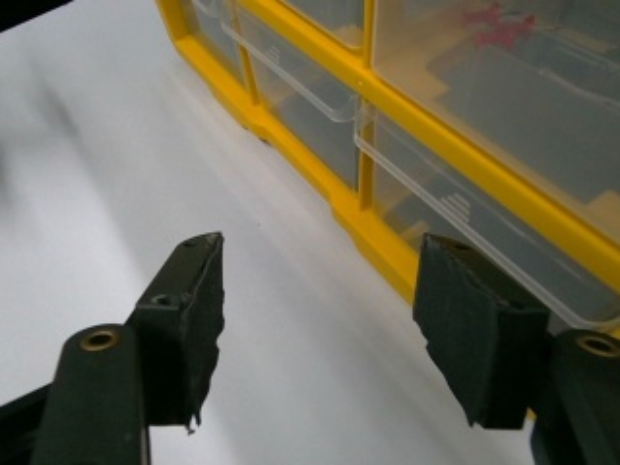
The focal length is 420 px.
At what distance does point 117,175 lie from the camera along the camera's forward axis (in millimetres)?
319

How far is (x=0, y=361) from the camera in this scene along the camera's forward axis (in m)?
0.243

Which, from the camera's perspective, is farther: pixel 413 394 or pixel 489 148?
pixel 413 394

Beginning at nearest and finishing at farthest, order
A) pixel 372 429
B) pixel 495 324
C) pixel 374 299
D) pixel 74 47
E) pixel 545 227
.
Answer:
1. pixel 495 324
2. pixel 545 227
3. pixel 372 429
4. pixel 374 299
5. pixel 74 47

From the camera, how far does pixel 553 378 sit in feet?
0.227

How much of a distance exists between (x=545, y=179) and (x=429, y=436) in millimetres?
135

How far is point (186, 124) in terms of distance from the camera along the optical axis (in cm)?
34.2

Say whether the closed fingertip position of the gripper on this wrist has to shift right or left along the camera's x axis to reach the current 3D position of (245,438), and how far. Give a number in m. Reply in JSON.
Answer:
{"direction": "left", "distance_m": 0.033}

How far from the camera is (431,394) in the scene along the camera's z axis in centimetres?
21.3

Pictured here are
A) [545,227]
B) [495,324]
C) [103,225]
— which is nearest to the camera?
[495,324]

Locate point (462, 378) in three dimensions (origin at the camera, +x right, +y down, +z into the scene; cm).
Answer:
(3.0, 2.9, 8.5)

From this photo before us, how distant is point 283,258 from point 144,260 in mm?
94

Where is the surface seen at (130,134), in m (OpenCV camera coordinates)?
(-0.151, -0.082, 0.344)

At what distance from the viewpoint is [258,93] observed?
0.294 metres

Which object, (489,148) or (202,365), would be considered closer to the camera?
(202,365)

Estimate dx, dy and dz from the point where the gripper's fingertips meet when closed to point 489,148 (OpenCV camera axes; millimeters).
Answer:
(59, -34, 31)

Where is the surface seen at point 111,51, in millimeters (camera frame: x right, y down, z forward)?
(-204, -186, 416)

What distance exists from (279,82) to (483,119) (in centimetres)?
14.7

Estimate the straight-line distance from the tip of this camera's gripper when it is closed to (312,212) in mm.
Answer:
169

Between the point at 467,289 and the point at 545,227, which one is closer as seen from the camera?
the point at 467,289

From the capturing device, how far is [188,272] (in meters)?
0.080

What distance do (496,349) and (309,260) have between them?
0.622 ft

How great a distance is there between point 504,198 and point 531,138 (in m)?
0.021

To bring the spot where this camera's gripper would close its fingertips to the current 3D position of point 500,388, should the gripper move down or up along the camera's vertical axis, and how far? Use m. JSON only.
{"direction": "down", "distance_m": 0.021}

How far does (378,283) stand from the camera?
0.249 m

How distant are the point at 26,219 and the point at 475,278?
33.3cm

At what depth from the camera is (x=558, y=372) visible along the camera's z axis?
0.067 meters
